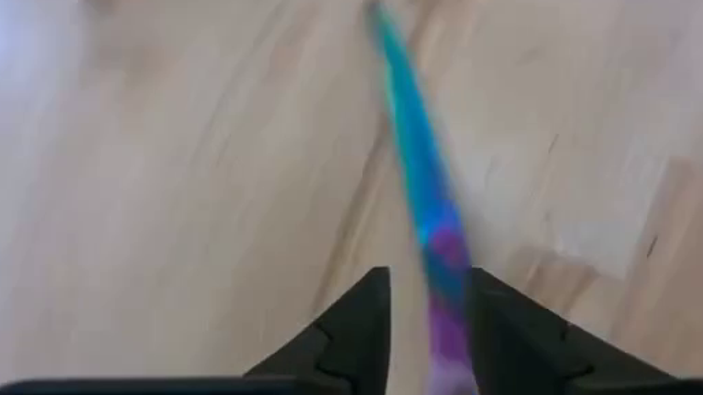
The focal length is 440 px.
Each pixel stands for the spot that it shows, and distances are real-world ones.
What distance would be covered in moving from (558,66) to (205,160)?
0.131 meters

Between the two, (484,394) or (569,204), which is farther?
(569,204)

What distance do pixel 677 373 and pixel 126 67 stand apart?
22.5 cm

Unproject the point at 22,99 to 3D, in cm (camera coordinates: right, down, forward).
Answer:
(-11.6, -3.5, 16.6)

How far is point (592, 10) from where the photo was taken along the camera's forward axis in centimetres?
15.7

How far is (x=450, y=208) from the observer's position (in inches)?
6.08

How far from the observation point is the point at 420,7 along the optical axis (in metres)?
0.161

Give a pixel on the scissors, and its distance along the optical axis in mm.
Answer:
[428,219], 155 mm

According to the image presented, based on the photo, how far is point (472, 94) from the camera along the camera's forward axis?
0.157 m

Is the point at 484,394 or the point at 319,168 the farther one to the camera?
the point at 319,168

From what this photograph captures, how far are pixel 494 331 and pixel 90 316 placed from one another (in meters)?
0.142

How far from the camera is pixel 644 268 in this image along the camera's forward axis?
0.149m

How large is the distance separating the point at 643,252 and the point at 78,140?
0.672 ft

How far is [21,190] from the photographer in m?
0.163

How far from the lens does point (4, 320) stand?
160 mm

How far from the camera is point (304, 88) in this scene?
0.161 m

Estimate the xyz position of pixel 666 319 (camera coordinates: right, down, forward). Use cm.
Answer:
(11.3, 4.3, 14.7)
